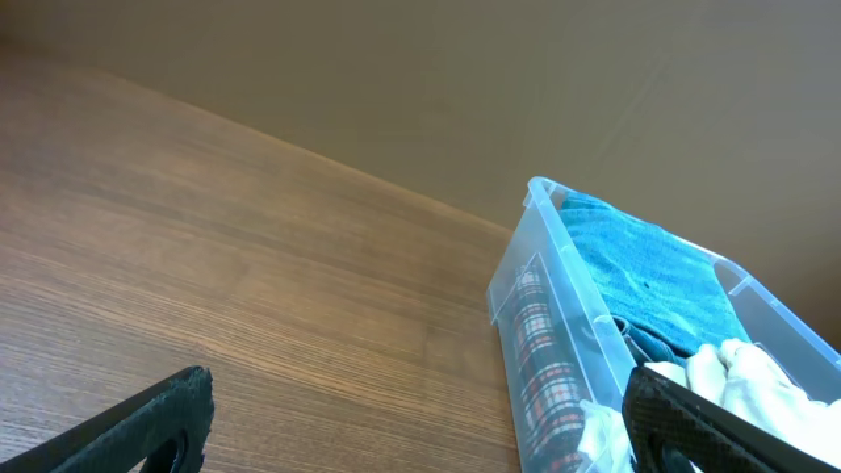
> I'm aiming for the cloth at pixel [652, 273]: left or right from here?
Right, no doubt.
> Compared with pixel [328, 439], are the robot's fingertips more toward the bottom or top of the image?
The robot's fingertips are closer to the top edge than pixel [328, 439].
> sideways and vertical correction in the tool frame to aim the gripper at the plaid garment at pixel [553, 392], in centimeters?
The sideways and vertical offset from the gripper's axis to the plaid garment at pixel [553, 392] is 9.2 centimeters right and 15.2 centimeters down.
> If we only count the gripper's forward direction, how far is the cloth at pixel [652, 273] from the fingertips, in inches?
11.1 inches or so.
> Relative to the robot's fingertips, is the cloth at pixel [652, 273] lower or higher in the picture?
In the picture, the cloth at pixel [652, 273] appears higher than the robot's fingertips.
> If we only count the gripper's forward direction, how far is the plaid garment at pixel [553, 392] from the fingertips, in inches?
The plaid garment at pixel [553, 392] is 5.7 inches ahead.
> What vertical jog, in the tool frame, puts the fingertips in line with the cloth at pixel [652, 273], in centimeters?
In the gripper's own frame, the vertical correction needed to align with the cloth at pixel [652, 273] is 13.8 centimeters down.
